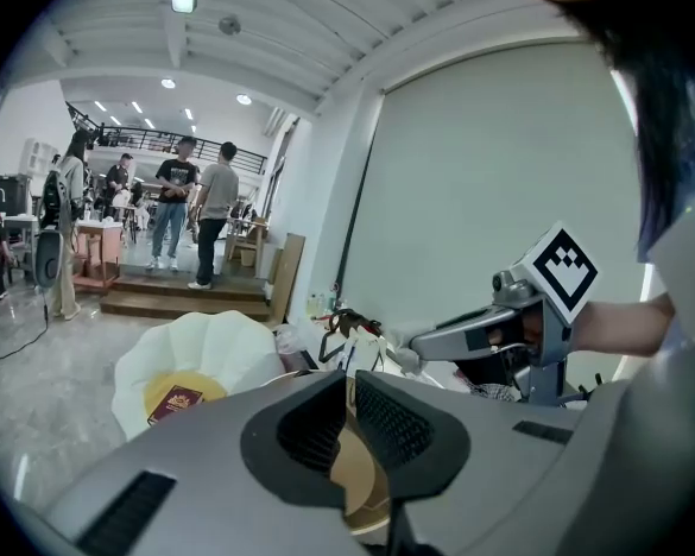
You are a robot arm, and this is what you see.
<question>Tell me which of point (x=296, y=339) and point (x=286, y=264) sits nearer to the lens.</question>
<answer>In the comparison between point (x=296, y=339) and point (x=286, y=264), the closer to the camera is point (x=296, y=339).</answer>
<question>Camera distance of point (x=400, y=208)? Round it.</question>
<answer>The distance from the camera to point (x=400, y=208) is 107 cm.</answer>
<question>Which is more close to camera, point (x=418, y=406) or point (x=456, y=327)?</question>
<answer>Comparing point (x=418, y=406) with point (x=456, y=327), the nearer to the camera is point (x=418, y=406).</answer>
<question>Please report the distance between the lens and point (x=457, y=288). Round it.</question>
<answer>Point (x=457, y=288) sits 75 cm from the camera.</answer>
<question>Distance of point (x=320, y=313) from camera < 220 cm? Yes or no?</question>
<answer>Yes.</answer>
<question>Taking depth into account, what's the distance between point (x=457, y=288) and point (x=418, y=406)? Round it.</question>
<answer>distance from point (x=457, y=288) to point (x=418, y=406) is roughly 84 cm</answer>
